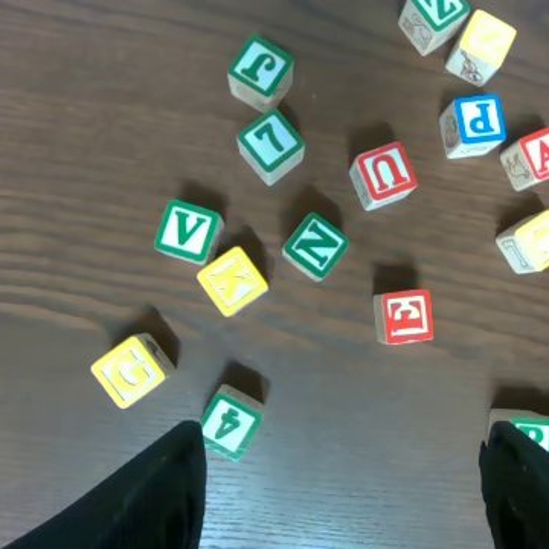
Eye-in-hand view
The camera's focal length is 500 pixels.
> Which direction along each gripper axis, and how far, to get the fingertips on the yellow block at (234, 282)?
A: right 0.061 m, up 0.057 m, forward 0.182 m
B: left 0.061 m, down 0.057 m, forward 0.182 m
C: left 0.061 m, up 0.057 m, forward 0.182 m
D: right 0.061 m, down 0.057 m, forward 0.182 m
B
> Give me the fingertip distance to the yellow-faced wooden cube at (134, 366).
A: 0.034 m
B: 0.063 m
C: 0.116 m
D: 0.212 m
D
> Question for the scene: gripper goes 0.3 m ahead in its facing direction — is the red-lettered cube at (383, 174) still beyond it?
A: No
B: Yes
A
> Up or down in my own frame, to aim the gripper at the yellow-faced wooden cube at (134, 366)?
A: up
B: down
B
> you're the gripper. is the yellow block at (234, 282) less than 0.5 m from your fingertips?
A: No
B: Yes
B
